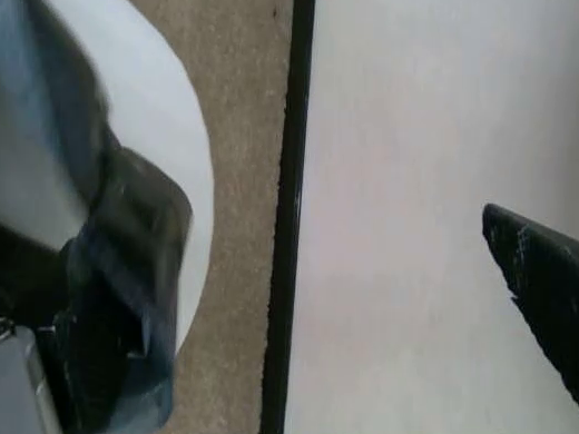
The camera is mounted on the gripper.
How far from the camera would you say point (x=442, y=276) is?

~11.4 inches

Give the 3D distance separating point (x=556, y=36) and point (x=204, y=46).

~15.0 inches

Distance of point (x=556, y=36) from the lens?

~9.2 inches

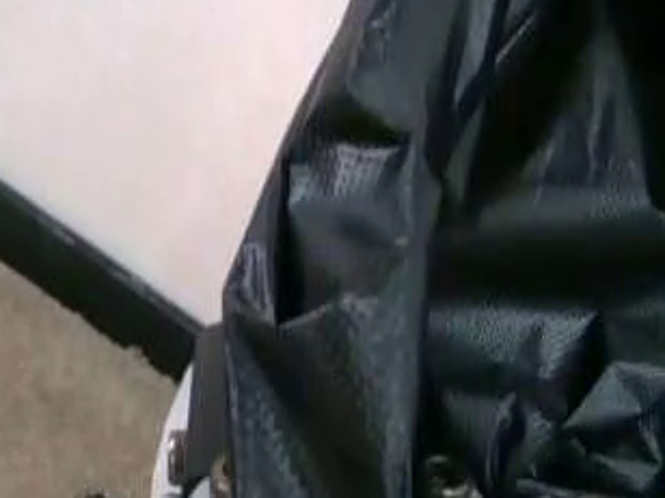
How far from the camera would you say point (x=417, y=231) is?

~3.9 inches

Give the 3D distance separating point (x=147, y=39) and point (x=156, y=216).

~4.0 inches

Distance of point (x=65, y=85) from the lens?

~19.1 inches

